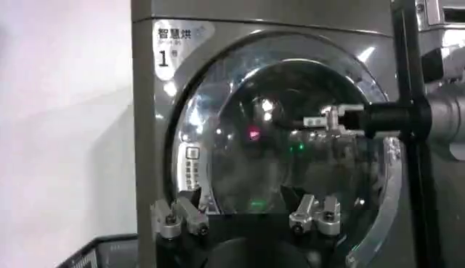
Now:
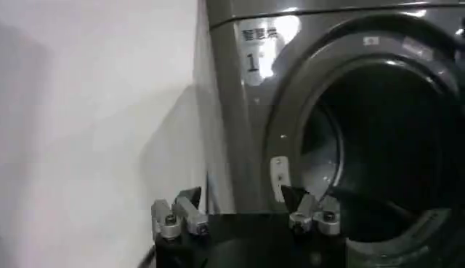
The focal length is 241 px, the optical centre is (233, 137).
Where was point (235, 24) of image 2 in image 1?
[153, 22]
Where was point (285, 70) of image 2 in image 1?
[194, 69]
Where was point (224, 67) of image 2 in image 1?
[139, 60]
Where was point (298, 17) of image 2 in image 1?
[213, 23]
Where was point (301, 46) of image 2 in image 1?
[212, 49]
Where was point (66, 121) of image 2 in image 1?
[18, 106]
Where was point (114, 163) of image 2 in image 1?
[65, 153]
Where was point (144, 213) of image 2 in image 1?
[90, 205]
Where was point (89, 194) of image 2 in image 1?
[34, 182]
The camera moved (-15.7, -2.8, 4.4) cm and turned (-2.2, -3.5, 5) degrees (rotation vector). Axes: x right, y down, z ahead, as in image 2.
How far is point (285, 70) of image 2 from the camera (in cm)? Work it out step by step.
In image 1: (194, 69)
Lens distortion: small
Without the rotation = (194, 69) rotated by (2.2, 3.5, -5) degrees = (202, 63)
Shift in x = 202 - 285 = -83 px
Pixels from centre = 202 - 233 = -31 px
Depth = (focal length · move right - pixels from centre · move ahead) / shift = (241 · (-15.7) - (-31) · 4.4) / (-83) = (-3783.7 - (-136.4)) / (-83) = -3647.3 / (-83) = 43.9 cm
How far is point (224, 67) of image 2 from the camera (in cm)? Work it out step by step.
In image 1: (139, 60)
Lens distortion: small
Without the rotation = (139, 60) rotated by (2.2, 3.5, -5) degrees = (148, 59)
Shift in x = 148 - 224 = -76 px
Pixels from centre = 148 - 233 = -85 px
Depth = (focal length · move right - pixels from centre · move ahead) / shift = (241 · (-15.7) - (-85) · 4.4) / (-76) = (-3783.7 - (-374)) / (-76) = -3409.7 / (-76) = 44.9 cm
